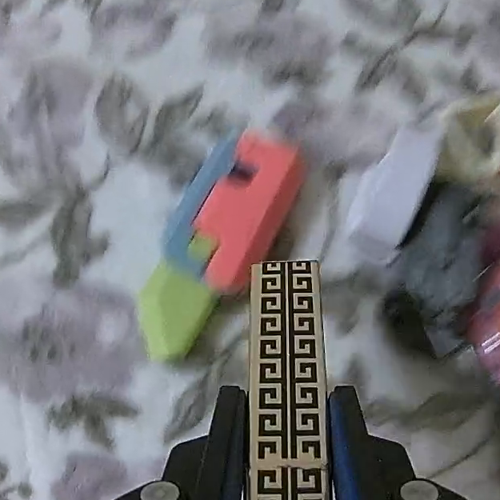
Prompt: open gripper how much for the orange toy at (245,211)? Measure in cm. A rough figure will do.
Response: 3 cm.

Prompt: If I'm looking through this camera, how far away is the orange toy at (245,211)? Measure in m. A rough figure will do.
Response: 0.20 m.

